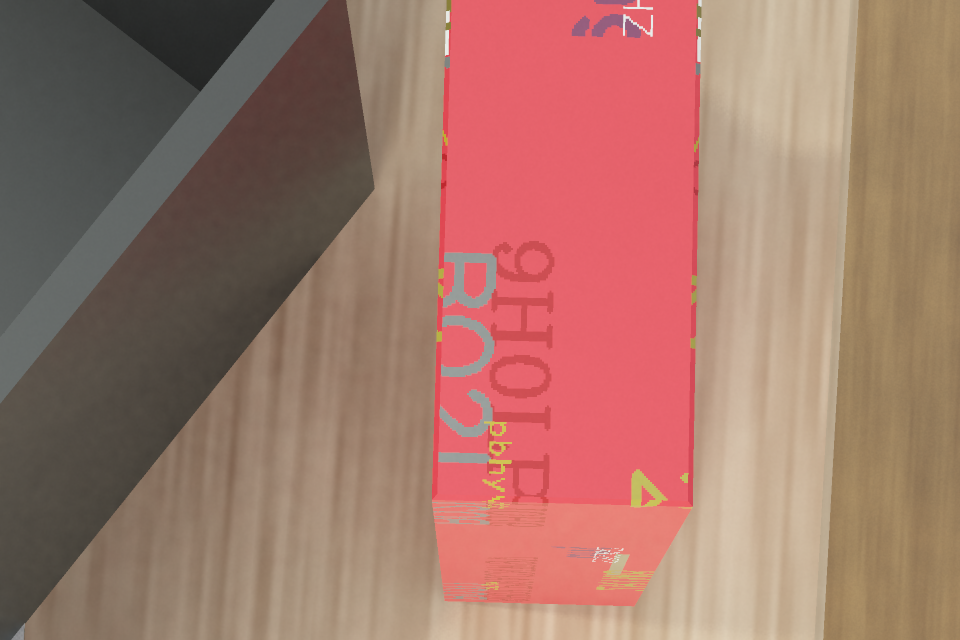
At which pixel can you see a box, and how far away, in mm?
(565, 297), 518 mm

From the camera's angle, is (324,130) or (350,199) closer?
(324,130)

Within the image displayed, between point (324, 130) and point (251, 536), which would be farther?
point (251, 536)

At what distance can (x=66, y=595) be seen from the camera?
70.8 centimetres

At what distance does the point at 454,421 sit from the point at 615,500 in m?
0.03

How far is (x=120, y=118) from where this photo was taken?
0.72m

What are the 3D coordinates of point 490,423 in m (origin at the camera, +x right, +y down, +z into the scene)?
(0.002, 0.015, 0.515)

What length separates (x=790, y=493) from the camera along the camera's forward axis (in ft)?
2.33

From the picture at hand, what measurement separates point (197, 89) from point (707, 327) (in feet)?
0.39

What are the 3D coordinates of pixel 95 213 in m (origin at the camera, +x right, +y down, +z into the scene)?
(-0.080, -0.022, 0.717)

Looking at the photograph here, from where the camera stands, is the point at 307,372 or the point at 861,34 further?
the point at 861,34

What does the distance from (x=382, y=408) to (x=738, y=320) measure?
0.250ft

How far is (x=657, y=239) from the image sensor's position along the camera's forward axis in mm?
519

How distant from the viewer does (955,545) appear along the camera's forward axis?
4.519 feet

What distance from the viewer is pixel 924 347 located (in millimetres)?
1390

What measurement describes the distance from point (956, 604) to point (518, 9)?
0.88 metres

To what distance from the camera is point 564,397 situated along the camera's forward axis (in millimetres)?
516

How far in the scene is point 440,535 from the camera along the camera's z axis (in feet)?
1.86
